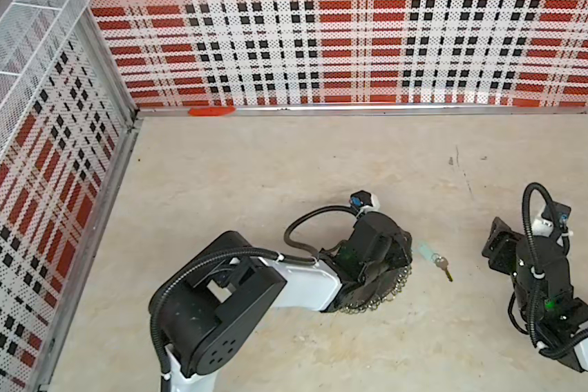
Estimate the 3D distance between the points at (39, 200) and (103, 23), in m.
0.403
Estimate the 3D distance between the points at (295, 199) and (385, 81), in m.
0.393
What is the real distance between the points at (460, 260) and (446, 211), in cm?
11.1
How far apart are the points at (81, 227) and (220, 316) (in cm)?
72.8
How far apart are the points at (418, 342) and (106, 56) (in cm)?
90.1
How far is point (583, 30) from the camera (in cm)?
112.4
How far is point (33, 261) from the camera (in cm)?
91.8
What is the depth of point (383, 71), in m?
1.238
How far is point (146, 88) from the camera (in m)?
1.242
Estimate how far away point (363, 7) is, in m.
1.085
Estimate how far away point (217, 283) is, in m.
0.573
